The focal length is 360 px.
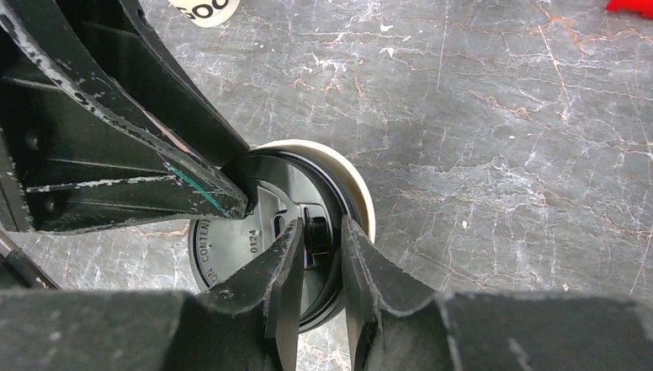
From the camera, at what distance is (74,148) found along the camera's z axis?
0.423 feet

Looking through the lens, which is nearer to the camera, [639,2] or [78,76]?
[78,76]

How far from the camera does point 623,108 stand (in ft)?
0.833

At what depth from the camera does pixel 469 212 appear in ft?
0.858

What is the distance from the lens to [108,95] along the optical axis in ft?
0.378

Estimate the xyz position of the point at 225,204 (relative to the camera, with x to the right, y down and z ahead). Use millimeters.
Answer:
(-44, 8, 159)

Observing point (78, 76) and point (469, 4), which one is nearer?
point (78, 76)

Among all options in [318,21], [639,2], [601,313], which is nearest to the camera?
[601,313]

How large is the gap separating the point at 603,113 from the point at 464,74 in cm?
10.0

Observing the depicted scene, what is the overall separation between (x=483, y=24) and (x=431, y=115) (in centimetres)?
9.1

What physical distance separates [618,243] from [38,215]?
313 millimetres

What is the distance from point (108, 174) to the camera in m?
0.135

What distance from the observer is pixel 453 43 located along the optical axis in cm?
30.0

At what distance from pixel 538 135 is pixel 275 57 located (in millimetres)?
233

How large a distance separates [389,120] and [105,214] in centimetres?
21.5

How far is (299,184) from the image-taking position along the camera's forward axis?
0.159 m

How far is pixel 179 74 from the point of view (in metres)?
0.162

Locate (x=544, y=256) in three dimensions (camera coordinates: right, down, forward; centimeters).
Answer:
(14.6, 4.8, 24.2)

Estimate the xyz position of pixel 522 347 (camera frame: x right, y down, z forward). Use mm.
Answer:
(16, 14, 30)

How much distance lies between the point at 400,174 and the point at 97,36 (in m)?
0.210

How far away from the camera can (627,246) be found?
232mm

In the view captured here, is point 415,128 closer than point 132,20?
No

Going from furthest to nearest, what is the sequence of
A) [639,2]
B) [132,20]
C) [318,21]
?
[318,21], [639,2], [132,20]
